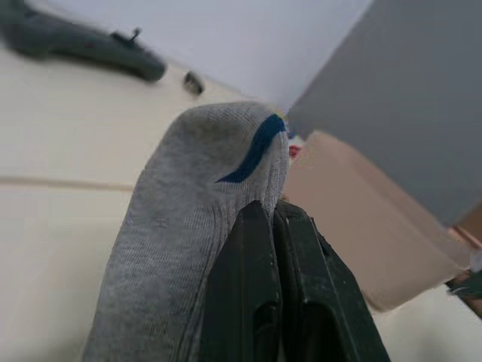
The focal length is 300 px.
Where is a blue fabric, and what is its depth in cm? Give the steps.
Position in the image: (273, 124)
Edge pixels: (231, 181), (280, 118)
Size in pixels = sqrt((280 - 231)^2 + (181 - 118)^2) = 80 px
Real size: about 2.9 cm
Depth = focal length * real size / size in pixels = 300 * 2.9 / 80 = 10.9 cm
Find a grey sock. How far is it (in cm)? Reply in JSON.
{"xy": [220, 160], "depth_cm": 11.5}
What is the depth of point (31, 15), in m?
0.290
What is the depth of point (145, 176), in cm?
12.1
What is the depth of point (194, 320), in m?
0.078
